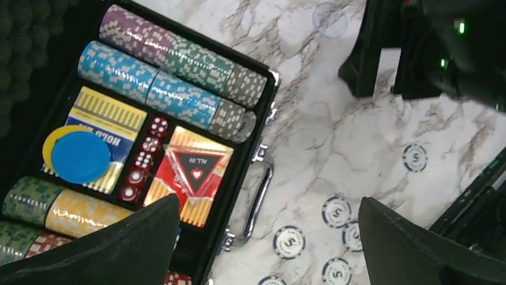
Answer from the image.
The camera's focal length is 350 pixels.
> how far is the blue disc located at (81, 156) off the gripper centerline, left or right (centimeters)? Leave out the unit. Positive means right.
-18.5
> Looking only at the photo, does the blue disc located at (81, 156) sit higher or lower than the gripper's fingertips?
Higher
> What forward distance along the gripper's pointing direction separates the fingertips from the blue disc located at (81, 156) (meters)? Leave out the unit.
0.131
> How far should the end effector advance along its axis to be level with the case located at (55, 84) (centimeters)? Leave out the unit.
18.2
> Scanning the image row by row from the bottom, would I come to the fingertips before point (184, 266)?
Nope
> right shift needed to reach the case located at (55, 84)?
Nope
